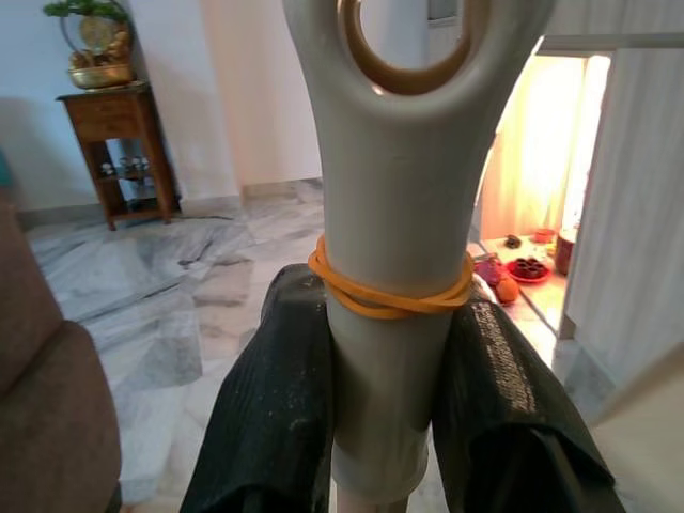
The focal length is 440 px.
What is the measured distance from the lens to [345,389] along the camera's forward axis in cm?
7.4

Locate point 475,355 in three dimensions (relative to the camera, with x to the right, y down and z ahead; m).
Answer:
(0.021, 0.017, 0.071)

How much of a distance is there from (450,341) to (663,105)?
98.7 cm

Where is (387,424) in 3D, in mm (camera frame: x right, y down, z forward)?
(7, 30, 77)

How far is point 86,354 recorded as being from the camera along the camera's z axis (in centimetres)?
85.9

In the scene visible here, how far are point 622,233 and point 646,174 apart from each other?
0.467 ft

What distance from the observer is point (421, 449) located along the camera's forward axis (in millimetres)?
91

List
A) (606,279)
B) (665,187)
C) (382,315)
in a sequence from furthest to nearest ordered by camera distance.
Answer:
(606,279) → (665,187) → (382,315)

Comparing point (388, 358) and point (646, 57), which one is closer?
point (388, 358)

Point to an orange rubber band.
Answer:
(388, 298)

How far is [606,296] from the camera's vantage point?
3.404 ft

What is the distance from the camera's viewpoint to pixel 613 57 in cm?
93.9

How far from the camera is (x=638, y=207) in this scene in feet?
2.951

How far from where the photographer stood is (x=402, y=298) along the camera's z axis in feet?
0.199

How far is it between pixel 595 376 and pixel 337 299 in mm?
1255

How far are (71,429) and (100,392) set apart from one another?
0.252 feet

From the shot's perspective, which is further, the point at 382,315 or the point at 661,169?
the point at 661,169

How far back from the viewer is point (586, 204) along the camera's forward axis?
107.8 centimetres
